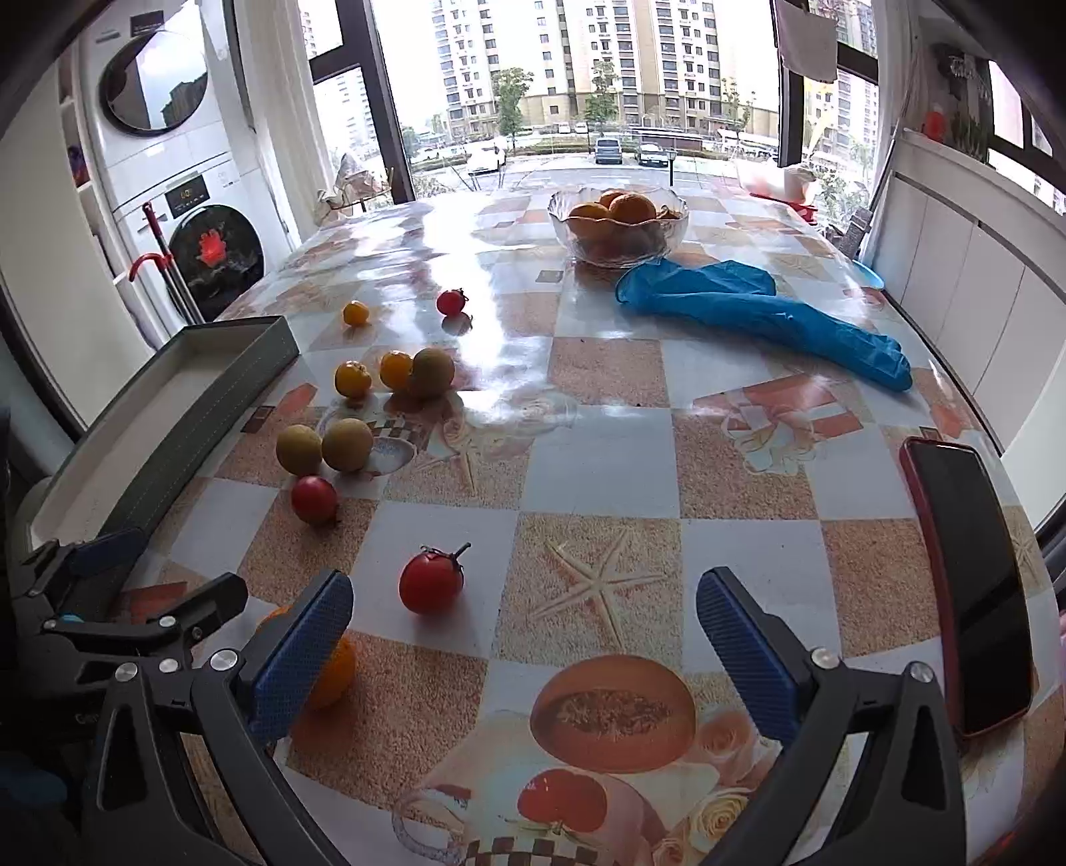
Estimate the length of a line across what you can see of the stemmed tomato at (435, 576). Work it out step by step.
Real size ~ 2.2 cm
Endpoints: (401, 571), (464, 582)
Apparent size = sqrt((464 - 401)**2 + (582 - 571)**2) = 64 px
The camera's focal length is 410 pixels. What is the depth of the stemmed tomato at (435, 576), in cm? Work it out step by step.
Distance from the camera = focal length * real size / apparent size = 410 * 2.2 / 64 = 14.1 cm
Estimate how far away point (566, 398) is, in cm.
20.9
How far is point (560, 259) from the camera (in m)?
0.332
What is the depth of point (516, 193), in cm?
52.4
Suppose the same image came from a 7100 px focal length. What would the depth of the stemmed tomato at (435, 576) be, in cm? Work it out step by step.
Distance from the camera = focal length * real size / apparent size = 7100 * 2.2 / 64 = 244.1 cm
